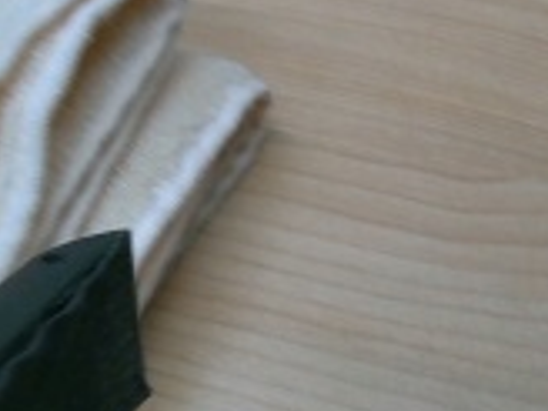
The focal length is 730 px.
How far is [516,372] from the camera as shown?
0.468ft

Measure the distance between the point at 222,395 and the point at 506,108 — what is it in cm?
10.3

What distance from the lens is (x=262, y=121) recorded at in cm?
19.5

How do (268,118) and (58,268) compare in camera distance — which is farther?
(268,118)

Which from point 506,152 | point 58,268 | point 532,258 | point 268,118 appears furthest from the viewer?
point 268,118

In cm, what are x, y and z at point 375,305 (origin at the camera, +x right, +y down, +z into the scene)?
(2.3, 2.2, 15.9)

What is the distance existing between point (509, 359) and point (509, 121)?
2.69 inches

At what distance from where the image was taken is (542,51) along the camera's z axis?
19.8cm

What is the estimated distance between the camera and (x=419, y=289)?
0.16 metres

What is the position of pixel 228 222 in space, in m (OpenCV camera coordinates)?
(-0.010, 0.004, 0.182)

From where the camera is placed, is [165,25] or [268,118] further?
[268,118]

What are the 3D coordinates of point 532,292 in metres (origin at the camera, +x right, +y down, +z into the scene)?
(0.057, 0.019, 0.153)

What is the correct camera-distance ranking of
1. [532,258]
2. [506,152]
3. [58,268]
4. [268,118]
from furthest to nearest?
[268,118], [506,152], [532,258], [58,268]

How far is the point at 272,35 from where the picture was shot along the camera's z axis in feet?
0.73

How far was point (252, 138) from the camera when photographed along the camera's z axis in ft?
0.63

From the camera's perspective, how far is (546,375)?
0.14 m

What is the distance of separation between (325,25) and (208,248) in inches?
3.34

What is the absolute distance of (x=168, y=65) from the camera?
0.574 feet

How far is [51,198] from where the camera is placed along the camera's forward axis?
0.15 metres

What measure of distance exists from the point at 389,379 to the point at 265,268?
0.133 feet

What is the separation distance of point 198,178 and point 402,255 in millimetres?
49

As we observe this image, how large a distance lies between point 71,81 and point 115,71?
0.033ft
